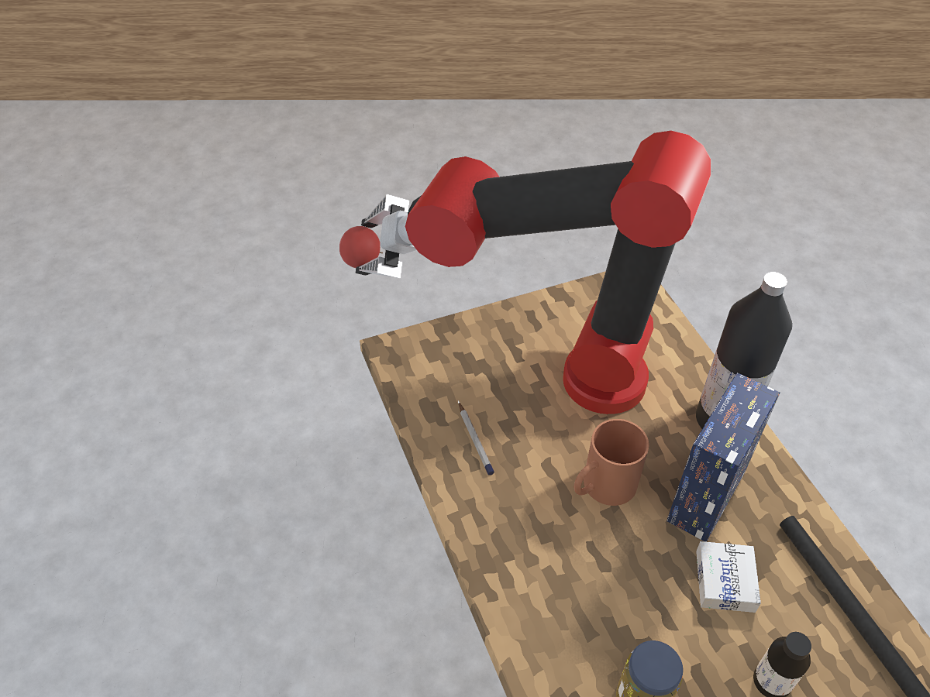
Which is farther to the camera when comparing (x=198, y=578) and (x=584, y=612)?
(x=198, y=578)

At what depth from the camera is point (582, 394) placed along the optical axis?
143.0cm

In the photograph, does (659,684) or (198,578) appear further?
(198,578)

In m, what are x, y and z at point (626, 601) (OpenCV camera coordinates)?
(0.222, 0.348, 1.233)

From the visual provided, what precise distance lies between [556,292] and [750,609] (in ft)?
2.138

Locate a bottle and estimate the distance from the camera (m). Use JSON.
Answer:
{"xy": [783, 665], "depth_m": 1.085}

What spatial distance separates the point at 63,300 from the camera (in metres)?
2.843

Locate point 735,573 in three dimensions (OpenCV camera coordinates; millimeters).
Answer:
(372, 309, 1229)

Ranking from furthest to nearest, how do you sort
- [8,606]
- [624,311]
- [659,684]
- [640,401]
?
1. [8,606]
2. [640,401]
3. [624,311]
4. [659,684]

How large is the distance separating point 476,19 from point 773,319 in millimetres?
2455

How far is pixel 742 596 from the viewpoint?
3.960ft

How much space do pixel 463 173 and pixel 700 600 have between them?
0.669 m

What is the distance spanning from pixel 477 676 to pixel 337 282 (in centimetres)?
136.0

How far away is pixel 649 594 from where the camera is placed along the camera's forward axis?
124.0 centimetres

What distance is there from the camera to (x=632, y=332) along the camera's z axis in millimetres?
1335

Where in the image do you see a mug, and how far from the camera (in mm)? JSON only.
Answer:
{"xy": [607, 474], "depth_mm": 1276}

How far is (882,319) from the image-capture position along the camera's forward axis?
2818mm

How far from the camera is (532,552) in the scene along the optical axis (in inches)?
50.42

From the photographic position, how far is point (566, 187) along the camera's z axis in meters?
1.163
